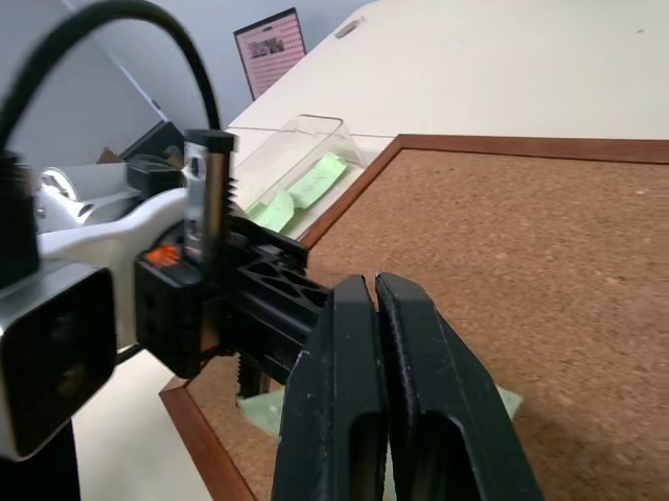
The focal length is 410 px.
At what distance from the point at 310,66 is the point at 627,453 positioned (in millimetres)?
701

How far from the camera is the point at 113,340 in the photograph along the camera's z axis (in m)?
0.124

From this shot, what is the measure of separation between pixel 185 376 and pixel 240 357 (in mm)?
25

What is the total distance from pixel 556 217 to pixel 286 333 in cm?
17.3

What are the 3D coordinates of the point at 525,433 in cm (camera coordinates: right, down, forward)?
(7.6, 7.1, 15.9)

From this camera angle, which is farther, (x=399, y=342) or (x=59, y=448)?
(x=59, y=448)

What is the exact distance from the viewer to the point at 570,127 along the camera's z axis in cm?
27.6

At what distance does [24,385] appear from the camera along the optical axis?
9.5 cm

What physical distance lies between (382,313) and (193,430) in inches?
8.55

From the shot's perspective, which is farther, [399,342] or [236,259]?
[236,259]

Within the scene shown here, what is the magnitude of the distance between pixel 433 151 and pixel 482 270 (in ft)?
0.456

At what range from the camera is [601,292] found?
0.181m

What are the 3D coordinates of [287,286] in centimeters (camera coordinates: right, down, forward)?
(-1.3, 1.2, 13.4)

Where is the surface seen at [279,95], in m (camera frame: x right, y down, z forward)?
(-0.082, -0.259, 0.689)

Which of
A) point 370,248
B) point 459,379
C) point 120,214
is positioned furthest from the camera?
point 370,248

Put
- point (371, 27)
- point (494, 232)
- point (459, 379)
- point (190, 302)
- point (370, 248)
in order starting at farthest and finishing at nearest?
point (371, 27) > point (370, 248) > point (494, 232) > point (190, 302) > point (459, 379)

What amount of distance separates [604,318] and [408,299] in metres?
0.139

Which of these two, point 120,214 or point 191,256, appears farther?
point 120,214

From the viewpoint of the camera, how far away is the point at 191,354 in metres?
0.130

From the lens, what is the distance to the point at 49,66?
0.317 ft

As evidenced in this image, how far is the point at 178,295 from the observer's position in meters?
0.122

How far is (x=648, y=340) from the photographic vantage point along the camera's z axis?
0.159m

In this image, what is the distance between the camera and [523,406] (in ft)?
0.542
